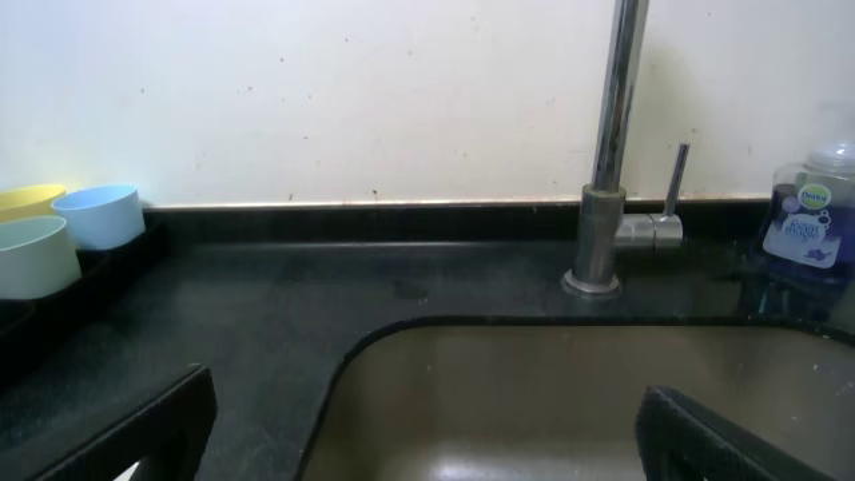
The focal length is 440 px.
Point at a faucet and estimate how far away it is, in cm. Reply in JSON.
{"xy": [609, 229], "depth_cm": 39.4}
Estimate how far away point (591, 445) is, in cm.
43.7
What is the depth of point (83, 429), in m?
0.071
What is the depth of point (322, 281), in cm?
46.6
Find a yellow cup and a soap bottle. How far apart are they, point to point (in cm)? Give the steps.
Yellow cup: pixel (24, 202), depth ≈ 49.3 cm
Soap bottle: pixel (808, 225), depth ≈ 42.4 cm
Offset in the image plane ≈ 83.0 cm
Depth offset = 49.3 − 42.4 = 6.9 cm
Distance = √(offset in the image plane² + depth offset²) = √(83.0² + 6.9²) = 83.3 cm
